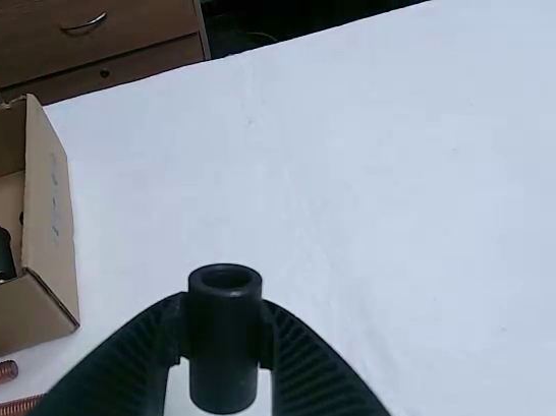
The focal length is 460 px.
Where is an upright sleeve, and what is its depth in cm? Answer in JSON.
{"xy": [225, 341], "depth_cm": 11.8}
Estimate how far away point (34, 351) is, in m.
0.22
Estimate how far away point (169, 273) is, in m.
0.24
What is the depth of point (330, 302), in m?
0.21
